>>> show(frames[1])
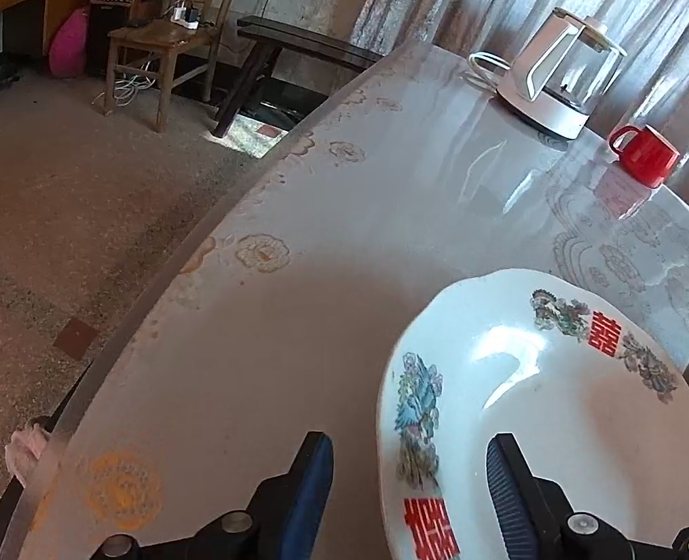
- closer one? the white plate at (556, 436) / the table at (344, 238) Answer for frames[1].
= white plate
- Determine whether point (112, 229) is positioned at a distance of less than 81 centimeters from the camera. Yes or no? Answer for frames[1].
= no
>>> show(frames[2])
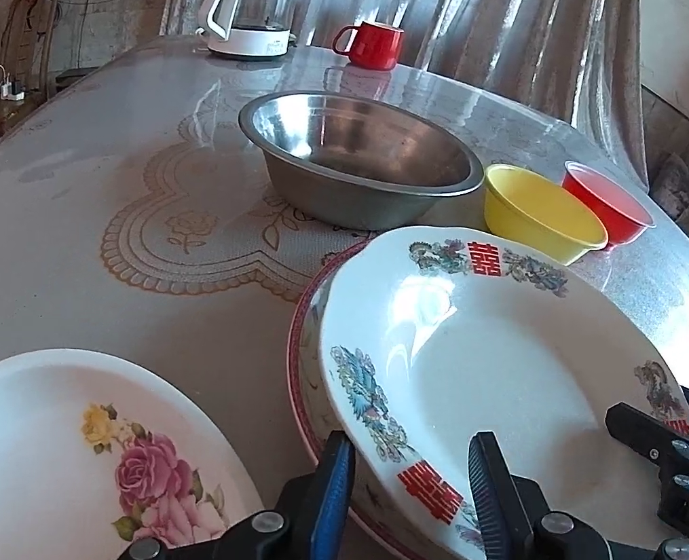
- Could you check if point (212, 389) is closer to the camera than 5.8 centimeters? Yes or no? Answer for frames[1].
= no
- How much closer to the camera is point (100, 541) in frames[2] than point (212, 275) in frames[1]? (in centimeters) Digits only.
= 7.4
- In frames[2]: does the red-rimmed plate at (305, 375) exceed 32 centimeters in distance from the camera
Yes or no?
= no
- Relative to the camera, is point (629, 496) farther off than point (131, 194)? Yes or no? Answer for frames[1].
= no
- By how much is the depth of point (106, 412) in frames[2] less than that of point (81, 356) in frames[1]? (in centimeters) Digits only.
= 76.1
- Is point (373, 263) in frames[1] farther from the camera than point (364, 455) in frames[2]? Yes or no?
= yes
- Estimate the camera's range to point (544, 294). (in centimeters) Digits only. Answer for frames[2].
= 21.2
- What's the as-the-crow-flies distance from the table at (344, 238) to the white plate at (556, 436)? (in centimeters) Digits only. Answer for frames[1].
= 14.2
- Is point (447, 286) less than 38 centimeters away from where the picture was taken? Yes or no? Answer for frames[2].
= yes
